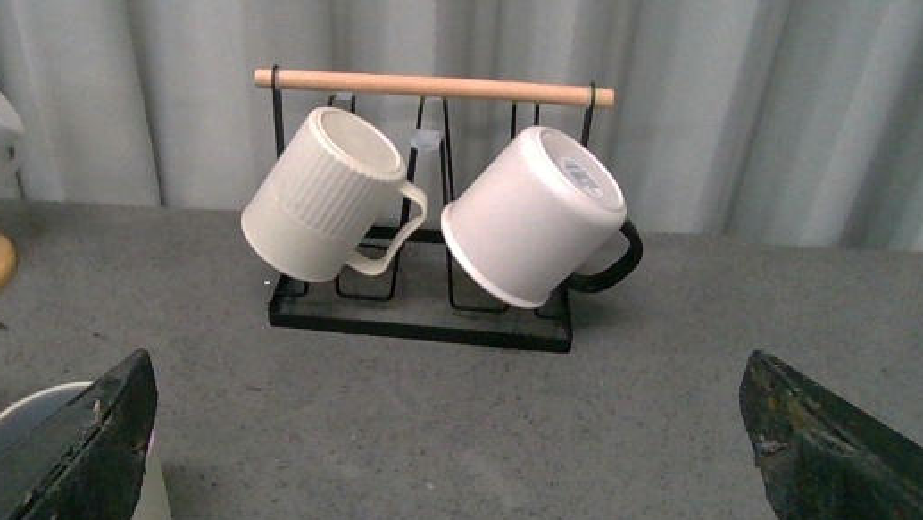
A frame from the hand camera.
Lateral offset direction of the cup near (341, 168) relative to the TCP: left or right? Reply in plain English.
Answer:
Going by the photo, left.
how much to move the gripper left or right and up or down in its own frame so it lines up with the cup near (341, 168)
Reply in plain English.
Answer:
Go 3.0 cm to the left and 13.1 cm down.
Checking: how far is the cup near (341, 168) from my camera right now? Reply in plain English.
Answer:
Approximately 44.4 cm.
